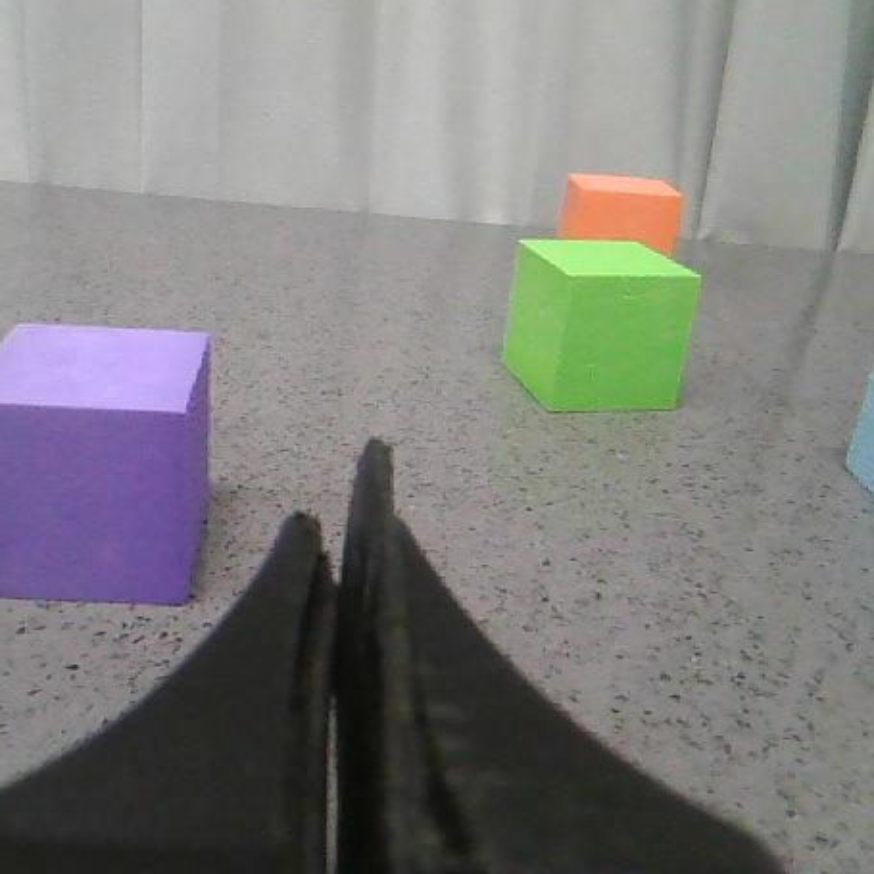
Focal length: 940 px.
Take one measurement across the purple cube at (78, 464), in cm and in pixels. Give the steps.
Real size ≈ 8.2 cm
Edges: (73, 599), (84, 326)
Size in the image = sqrt((84 - 73)^2 + (599 - 326)^2) = 273 px
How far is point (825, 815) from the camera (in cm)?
21.0
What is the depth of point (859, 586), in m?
0.30
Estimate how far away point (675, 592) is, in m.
0.29
